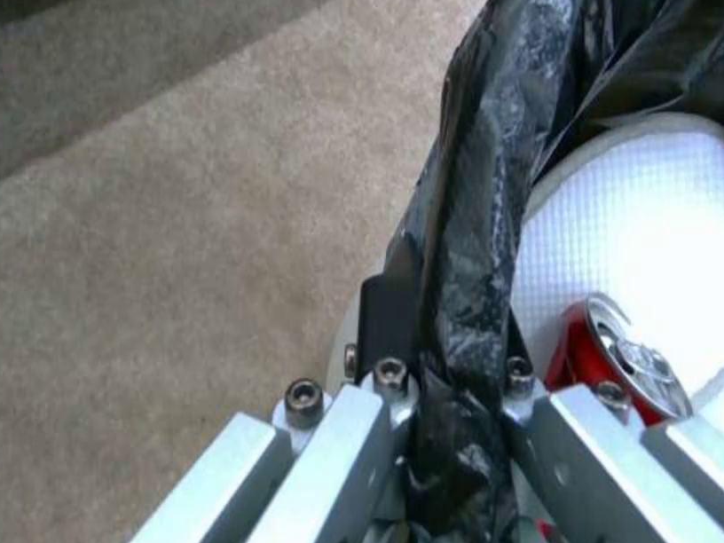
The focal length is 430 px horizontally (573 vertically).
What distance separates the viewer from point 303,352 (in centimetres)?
45.2

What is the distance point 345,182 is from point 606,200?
37.3 cm

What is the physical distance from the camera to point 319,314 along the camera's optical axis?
0.471 m

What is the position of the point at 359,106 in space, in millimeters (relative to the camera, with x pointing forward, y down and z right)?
(582, -166, -2)

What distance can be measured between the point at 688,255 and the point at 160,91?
0.509 m

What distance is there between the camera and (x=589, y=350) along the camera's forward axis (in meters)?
0.169

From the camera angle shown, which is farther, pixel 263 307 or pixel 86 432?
pixel 263 307

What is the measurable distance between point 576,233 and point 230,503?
0.570ft

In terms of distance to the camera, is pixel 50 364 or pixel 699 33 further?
pixel 50 364

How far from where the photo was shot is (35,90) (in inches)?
18.01

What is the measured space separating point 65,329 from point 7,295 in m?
0.052

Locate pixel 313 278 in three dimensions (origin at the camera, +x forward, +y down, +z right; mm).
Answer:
(483, 5, -52)

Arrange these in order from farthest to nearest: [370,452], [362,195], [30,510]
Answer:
1. [362,195]
2. [30,510]
3. [370,452]

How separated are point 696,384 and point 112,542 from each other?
0.411 m

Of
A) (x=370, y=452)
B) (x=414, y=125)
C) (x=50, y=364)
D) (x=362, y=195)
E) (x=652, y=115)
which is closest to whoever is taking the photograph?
(x=370, y=452)

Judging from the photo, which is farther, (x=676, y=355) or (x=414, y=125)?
(x=414, y=125)

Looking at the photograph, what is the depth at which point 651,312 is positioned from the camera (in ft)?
0.622

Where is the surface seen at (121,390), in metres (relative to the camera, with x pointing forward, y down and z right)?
(0.397, 0.079, -0.213)

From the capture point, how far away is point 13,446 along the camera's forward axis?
0.364 metres

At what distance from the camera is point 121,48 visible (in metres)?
0.501

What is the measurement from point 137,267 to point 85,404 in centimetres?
10.3

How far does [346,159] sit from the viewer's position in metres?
0.548

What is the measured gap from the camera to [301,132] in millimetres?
542
